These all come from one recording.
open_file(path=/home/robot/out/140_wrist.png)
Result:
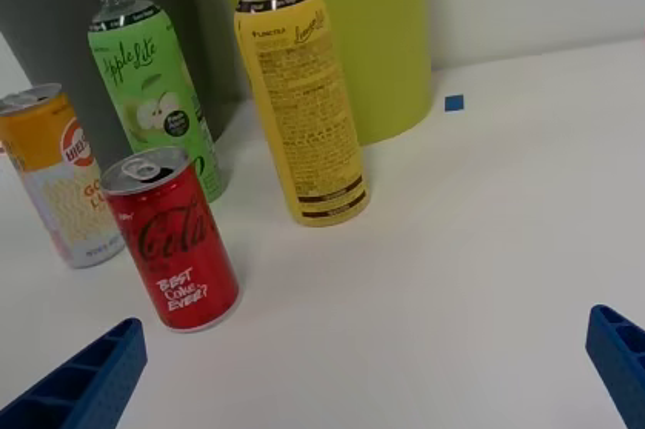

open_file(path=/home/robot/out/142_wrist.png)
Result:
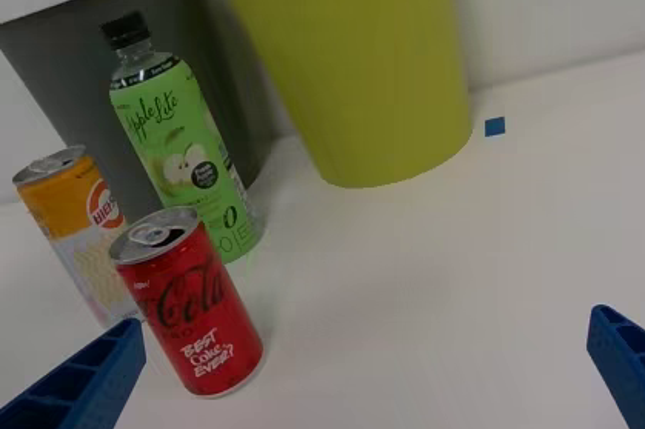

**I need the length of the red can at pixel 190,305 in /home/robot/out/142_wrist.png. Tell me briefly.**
Measured along its longest side, the red can at pixel 190,305 in /home/robot/out/142_wrist.png is about 112 mm.

